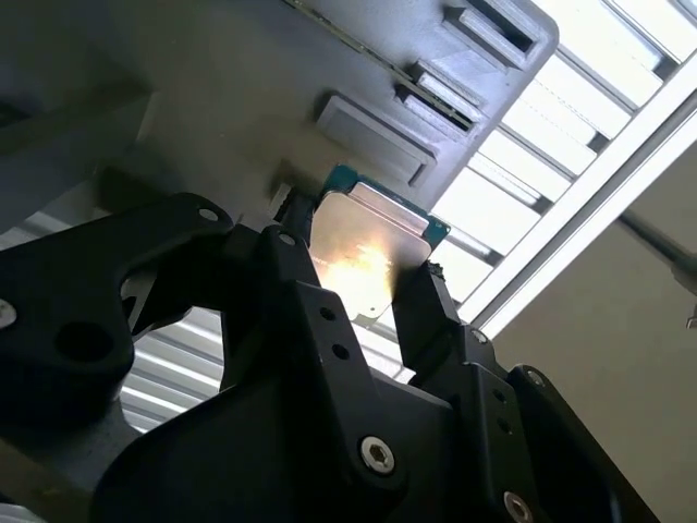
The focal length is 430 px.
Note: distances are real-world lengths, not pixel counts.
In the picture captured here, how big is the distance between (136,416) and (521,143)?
32.0 centimetres

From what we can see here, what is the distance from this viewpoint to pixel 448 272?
257 millimetres

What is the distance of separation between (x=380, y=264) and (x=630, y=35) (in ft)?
0.532

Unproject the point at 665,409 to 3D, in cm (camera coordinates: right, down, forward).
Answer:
(118.4, 55.2, 158.5)

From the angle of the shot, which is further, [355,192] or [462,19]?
[462,19]

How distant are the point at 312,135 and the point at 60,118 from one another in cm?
10.2

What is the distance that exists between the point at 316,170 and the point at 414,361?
119 mm

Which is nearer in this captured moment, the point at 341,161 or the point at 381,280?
the point at 381,280

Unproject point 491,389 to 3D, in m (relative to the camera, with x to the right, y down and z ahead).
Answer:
(0.031, 0.028, 0.092)

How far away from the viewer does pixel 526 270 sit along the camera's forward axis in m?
0.257

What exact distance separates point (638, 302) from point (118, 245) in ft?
5.064

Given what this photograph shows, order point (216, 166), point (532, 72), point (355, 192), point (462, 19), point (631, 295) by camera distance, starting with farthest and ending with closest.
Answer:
point (631, 295) > point (216, 166) > point (532, 72) > point (462, 19) > point (355, 192)

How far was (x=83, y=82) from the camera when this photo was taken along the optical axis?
0.631 ft

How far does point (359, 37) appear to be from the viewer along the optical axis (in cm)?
18.4

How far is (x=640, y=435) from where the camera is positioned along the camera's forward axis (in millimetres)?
1670

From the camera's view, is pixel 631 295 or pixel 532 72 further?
pixel 631 295

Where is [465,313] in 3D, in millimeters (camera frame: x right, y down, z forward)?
(75, 33, 273)

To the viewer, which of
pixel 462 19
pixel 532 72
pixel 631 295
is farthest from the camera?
pixel 631 295

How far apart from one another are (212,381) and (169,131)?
0.177 metres

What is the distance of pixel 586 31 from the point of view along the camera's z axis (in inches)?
7.47

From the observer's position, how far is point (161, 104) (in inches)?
7.78

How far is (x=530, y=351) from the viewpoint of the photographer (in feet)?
4.647

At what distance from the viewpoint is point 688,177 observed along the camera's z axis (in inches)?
43.12
